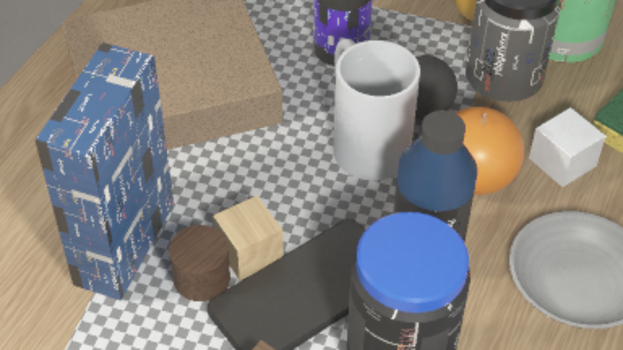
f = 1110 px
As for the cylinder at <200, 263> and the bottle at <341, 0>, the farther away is the bottle.
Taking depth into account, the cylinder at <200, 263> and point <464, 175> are 21cm apart.
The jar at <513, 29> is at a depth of 93cm.
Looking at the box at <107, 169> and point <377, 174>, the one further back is point <377, 174>.
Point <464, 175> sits 80cm from the camera.
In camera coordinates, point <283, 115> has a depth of 98cm.
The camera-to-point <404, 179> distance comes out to 81cm.
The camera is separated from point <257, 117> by 96cm.
